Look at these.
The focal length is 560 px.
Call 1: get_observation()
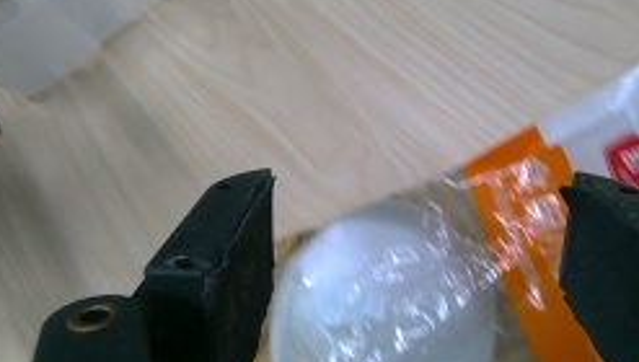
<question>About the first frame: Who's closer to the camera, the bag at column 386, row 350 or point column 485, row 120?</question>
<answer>The bag at column 386, row 350</answer>
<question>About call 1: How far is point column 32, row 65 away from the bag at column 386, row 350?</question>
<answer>Approximately 0.269m</answer>
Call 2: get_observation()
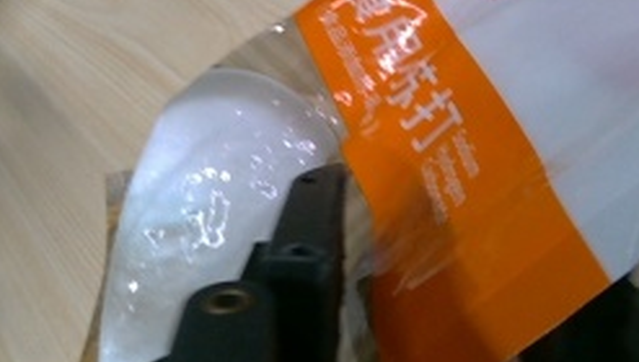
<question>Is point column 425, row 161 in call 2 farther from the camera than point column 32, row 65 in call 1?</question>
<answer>No</answer>
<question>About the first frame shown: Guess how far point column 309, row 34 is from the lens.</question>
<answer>Approximately 0.305m</answer>
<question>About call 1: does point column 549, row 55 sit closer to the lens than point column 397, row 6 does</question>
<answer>Yes</answer>
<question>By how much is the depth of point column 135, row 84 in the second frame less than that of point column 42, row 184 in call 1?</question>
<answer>0.077m</answer>
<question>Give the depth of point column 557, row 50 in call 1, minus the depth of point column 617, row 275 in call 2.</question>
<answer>0.178m</answer>
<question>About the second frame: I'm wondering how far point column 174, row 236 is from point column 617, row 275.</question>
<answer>Approximately 0.103m</answer>
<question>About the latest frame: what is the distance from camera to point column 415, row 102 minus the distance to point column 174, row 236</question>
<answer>Approximately -0.032m</answer>
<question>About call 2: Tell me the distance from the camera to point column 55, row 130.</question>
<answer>Approximately 0.263m</answer>
